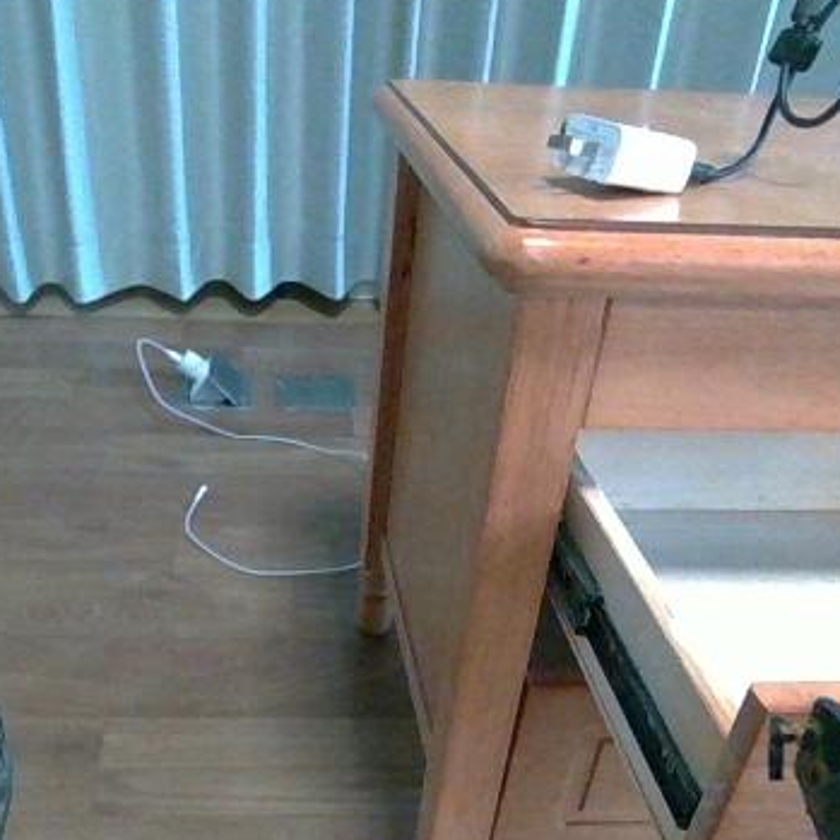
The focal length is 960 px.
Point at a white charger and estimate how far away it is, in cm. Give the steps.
Position in the image: (602, 150)
Edge pixels: (549, 138), (693, 171)
Size in the image = sqrt((693 - 549)**2 + (171 - 138)**2) = 148 px
Physical size ~ 6.4 cm
Distance = focal length * physical size / size in the image = 960 * 6.4 / 148 = 41.5 cm
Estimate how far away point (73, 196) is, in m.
1.578
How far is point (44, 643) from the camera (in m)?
0.954
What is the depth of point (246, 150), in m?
1.583
